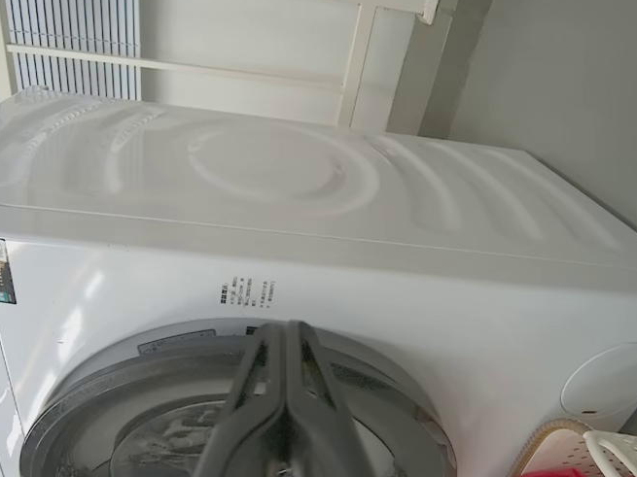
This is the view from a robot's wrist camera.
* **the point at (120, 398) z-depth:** 42 centimetres
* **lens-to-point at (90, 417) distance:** 43 centimetres
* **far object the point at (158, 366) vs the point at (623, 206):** the point at (623, 206)
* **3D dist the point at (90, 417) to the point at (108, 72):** 97 centimetres
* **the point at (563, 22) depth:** 77 centimetres
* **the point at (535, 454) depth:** 53 centimetres
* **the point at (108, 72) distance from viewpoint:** 115 centimetres
